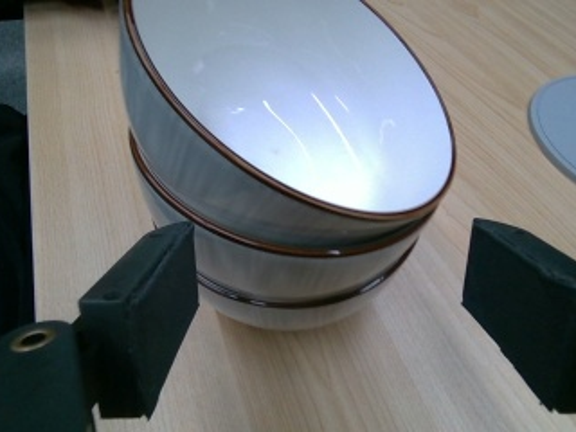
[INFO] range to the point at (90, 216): 9.1 inches
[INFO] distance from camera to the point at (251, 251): 4.6 inches
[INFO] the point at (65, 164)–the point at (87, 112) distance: 2.0 inches
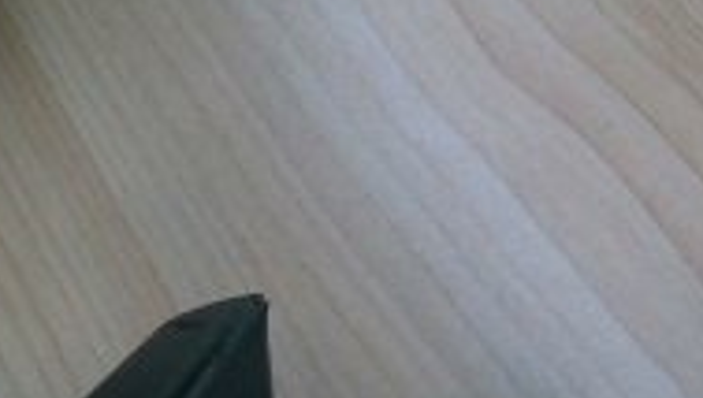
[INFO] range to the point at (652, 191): 5.6 inches
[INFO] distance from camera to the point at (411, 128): 5.7 inches
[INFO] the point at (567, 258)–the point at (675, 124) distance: 1.5 inches
